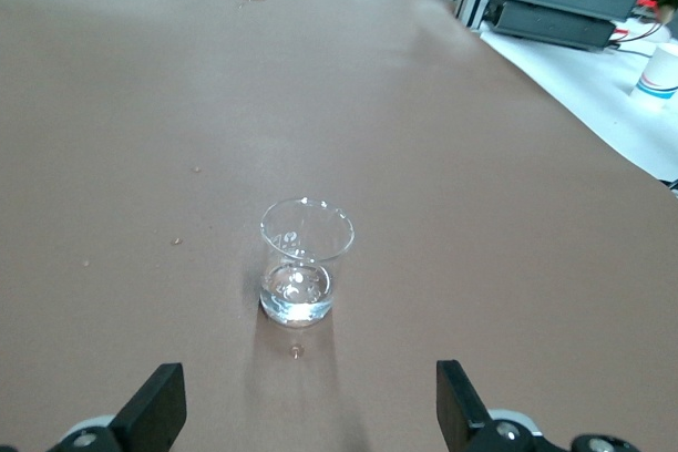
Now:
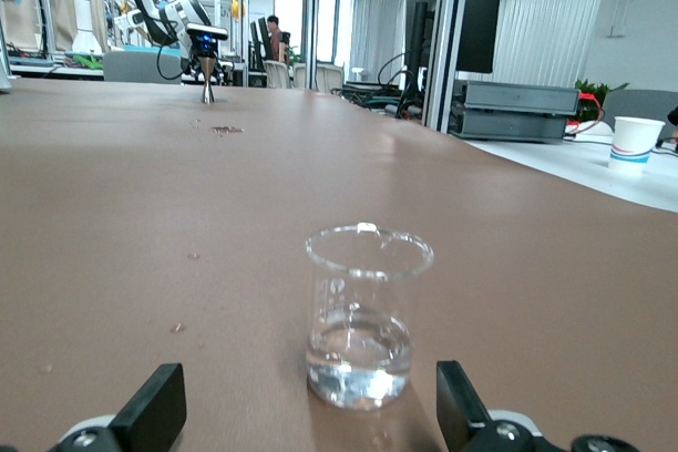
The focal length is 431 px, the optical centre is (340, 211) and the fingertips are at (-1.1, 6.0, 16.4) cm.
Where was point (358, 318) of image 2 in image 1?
[301, 261]
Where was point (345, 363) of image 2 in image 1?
[285, 298]
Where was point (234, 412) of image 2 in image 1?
[205, 317]
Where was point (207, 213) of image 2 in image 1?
[214, 117]
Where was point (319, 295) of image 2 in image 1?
[274, 244]
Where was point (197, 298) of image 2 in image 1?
[194, 214]
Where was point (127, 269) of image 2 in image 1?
[142, 177]
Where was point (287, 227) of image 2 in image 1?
[283, 143]
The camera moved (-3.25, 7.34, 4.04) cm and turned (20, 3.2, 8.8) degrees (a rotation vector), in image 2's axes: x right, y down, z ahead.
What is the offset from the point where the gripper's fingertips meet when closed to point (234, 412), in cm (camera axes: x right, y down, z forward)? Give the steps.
In image 1: (205, 317)
Lens distortion: small
With the camera's turn undone = (205, 317) rotated by (-20, -3.2, -8.8) degrees = (185, 531)
Parallax in y = 531 - 412 = 119 px
Pixels from centre = 531 - 211 = 320 px
Depth = (focal length · move down - pixels from centre · move ahead) / parallax = (431 · 7.34 - 320 · 4.04) / 119 = (3163.54 - 1292.8) / 119 = 1870.74 / 119 = 15.7 cm
Right of the camera = (x - centre x) · depth / focal length = (234 - 340) · 15.7 / 431 = -3.9 cm
Down from the camera = (y - centre y) · depth / focal length = (412 - 211) · 15.7 / 431 = 7.3 cm
From the fingertips = (right, down, depth) - fingertips = (-3.9, 7.3, 15.7) - (-1.1, 6.0, 16.4) = (-2.8, 1.3, -0.7) cm
Between the fingers? maybe
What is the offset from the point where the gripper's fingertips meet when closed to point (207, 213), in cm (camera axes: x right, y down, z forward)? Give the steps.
In image 1: (214, 117)
Lens distortion: small
With the camera's turn undone = (214, 117) rotated by (-20, -3.2, -8.8) degrees = (187, 291)
Parallax in y = 291 - 213 = 78 px
Pixels from centre = 291 - 211 = 80 px
Depth = (focal length · move down - pixels from centre · move ahead) / parallax = (431 · 7.34 - 80 · 4.04) / 78 = (3163.54 - 323.2) / 78 = 2840.34 / 78 = 36.4 cm
Right of the camera = (x - centre x) · depth / focal length = (207 - 340) · 36.4 / 431 = -11.2 cm
Down from the camera = (y - centre y) · depth / focal length = (213 - 211) · 36.4 / 431 = 0.2 cm
From the fingertips = (right, down, depth) - fingertips = (-11.2, 0.2, 36.4) - (-1.1, 6.0, 16.4) = (-10.1, -5.8, 20.0) cm
Between the fingers? no
